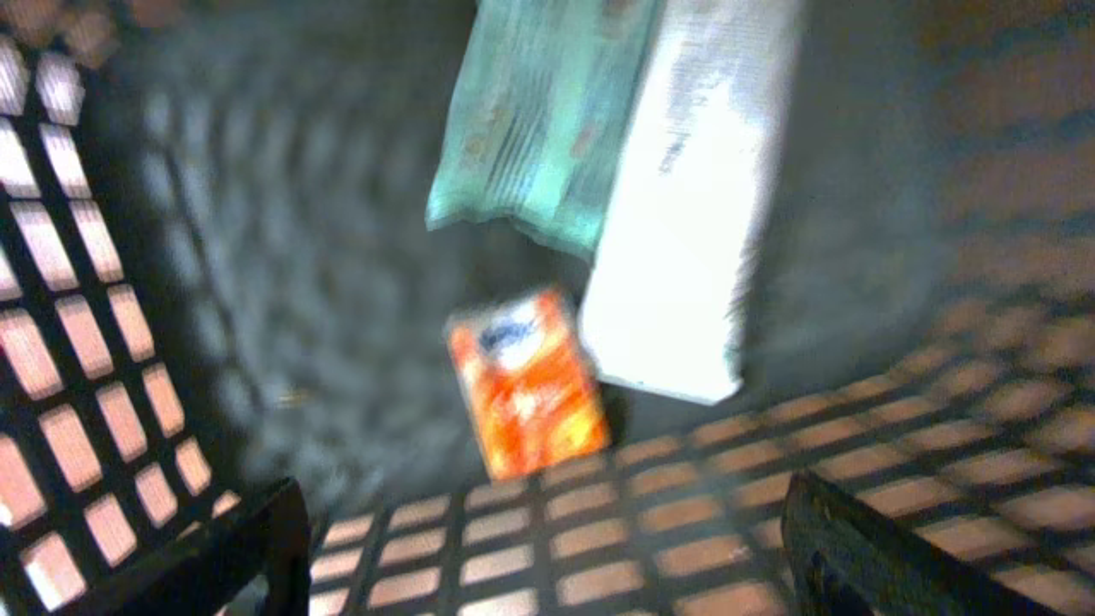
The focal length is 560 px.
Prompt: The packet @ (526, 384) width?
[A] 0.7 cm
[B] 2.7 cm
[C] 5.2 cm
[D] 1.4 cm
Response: C

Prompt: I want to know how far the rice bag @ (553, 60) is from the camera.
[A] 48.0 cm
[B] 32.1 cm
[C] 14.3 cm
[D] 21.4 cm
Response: D

